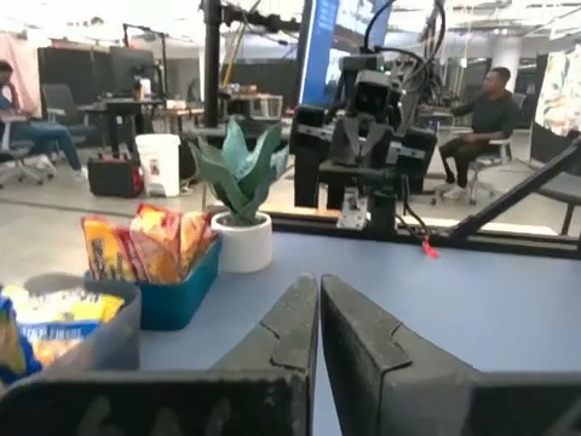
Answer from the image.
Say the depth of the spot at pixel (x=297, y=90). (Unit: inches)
Maybe 41.4 inches.
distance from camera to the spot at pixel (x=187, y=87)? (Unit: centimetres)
The spot at pixel (x=187, y=87) sits about 480.8 centimetres away.
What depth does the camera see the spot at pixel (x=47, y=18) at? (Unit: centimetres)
444.5 centimetres from the camera.
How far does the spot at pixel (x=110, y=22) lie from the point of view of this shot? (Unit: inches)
I'd say 181.6 inches.
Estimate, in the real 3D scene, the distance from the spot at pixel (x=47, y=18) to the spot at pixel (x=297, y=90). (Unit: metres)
They're about 4.823 metres apart.
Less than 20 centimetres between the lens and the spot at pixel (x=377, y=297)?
nope
